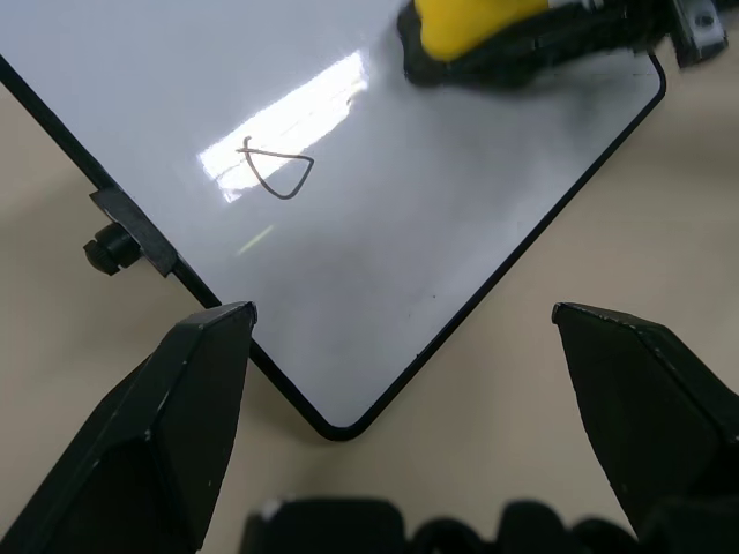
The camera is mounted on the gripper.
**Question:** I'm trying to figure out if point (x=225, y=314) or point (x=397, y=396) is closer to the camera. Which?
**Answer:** point (x=225, y=314)

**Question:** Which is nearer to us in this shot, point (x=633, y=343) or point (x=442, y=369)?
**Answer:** point (x=633, y=343)

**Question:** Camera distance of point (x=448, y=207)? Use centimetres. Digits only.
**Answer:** 18.3

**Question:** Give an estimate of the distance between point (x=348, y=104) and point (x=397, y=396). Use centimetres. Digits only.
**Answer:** 11.0

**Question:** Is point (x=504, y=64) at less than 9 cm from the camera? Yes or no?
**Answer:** no

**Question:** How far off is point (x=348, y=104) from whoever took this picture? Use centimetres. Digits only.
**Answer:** 16.6

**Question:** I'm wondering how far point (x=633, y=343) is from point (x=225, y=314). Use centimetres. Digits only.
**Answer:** 7.4

